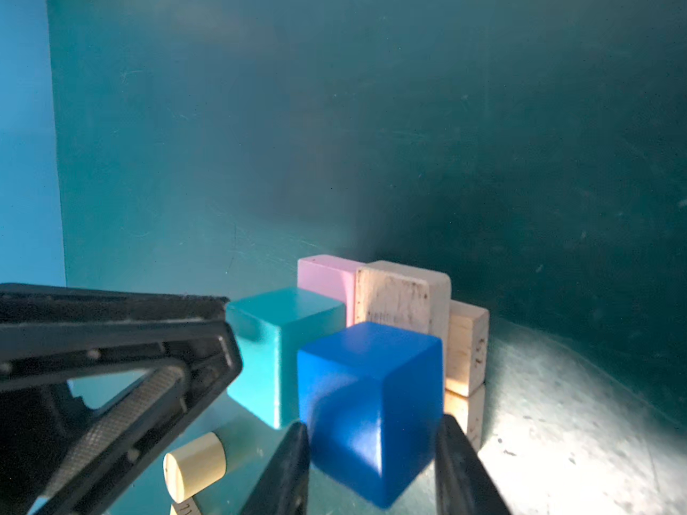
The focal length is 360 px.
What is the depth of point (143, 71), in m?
0.296
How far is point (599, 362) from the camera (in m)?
0.102
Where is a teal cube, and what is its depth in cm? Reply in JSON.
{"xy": [278, 321], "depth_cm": 10.6}
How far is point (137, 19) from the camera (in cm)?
29.6
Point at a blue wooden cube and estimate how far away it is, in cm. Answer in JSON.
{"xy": [370, 372], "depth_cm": 8.3}
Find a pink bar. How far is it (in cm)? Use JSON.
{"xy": [324, 272], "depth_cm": 13.0}
